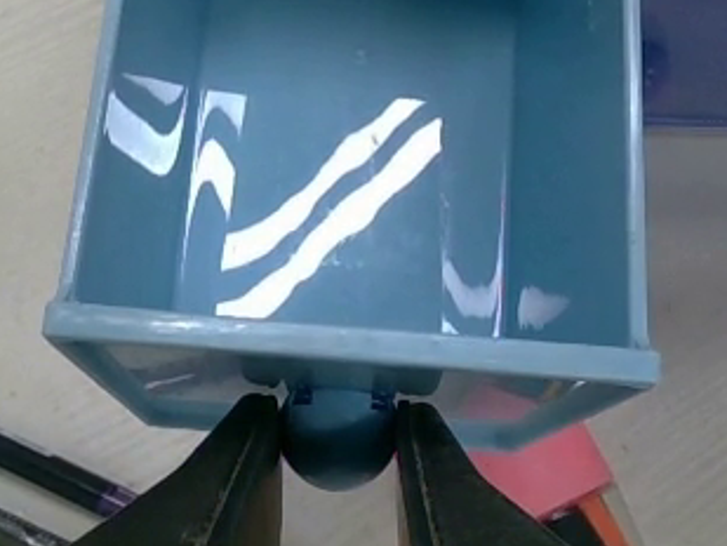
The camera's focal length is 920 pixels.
distance from camera to the spot at pixel (163, 243)	17 centimetres
distance between the open blue plastic drawer at (375, 24) and the spot at pixel (245, 267)	6 centimetres
farther item, the spot at pixel (238, 57) vs the spot at pixel (125, 373)	The spot at pixel (238, 57)
distance to the spot at pixel (257, 196) minus distance to the spot at pixel (431, 368)	8 centimetres
direct distance the spot at pixel (431, 368)–the spot at pixel (163, 243)	7 centimetres
